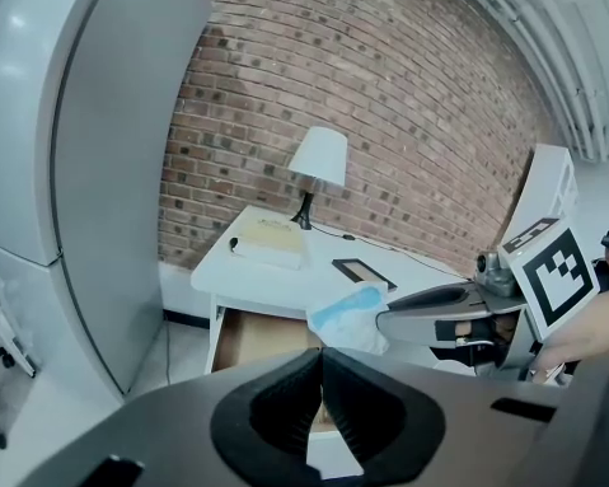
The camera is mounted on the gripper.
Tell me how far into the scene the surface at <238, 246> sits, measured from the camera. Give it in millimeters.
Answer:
about 389 mm
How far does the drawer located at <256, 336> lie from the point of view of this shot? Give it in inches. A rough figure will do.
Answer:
about 19 in
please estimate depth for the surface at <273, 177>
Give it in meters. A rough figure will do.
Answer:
about 0.80 m
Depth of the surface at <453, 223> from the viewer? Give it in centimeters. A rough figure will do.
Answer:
about 102 cm
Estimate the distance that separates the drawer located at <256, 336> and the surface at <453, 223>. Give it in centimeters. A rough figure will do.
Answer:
about 126 cm
